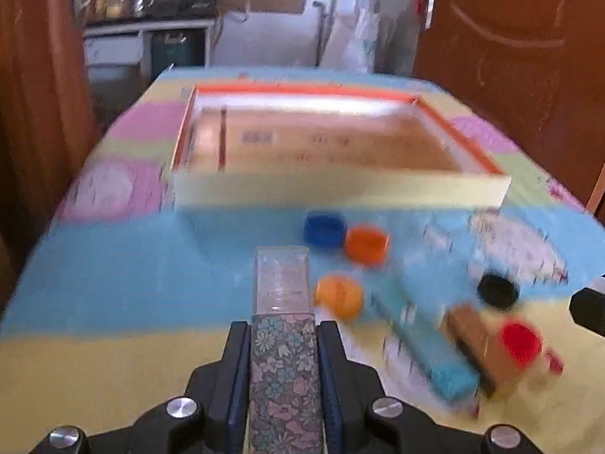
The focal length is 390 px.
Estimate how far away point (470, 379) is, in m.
0.172
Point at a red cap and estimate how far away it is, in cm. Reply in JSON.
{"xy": [518, 342], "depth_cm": 19.4}
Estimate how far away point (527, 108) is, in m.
0.711
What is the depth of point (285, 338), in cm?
10.8
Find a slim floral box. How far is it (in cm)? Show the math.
Position in the image: (286, 397)
Opposite edges: (251, 368), (318, 367)
Span in the image = sqrt((318 - 251)**2 + (368 - 367)**2) = 67 px
Real span ~ 1.8 cm
Distance = focal length * real span / span in the image = 390 * 1.8 / 67 = 10.5 cm
